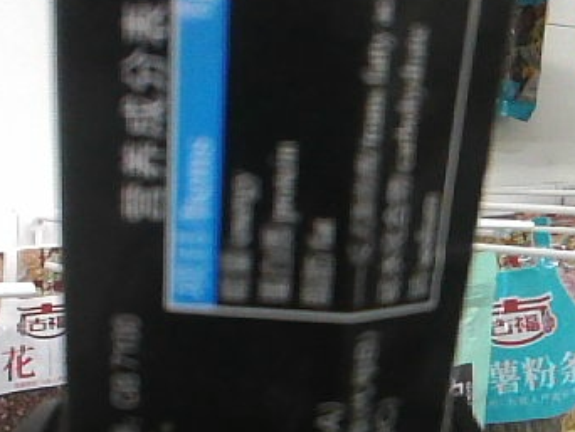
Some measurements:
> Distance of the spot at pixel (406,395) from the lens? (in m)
It's roughly 0.078 m from the lens.
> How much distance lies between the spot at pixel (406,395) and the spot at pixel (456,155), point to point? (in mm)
Roughly 23 mm in a straight line.
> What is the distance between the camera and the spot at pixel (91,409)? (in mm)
Looks like 74 mm.
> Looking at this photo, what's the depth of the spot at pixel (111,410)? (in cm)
7.4 cm from the camera.
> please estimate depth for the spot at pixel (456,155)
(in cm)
The depth is 7.2 cm.
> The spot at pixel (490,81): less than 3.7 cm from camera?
no
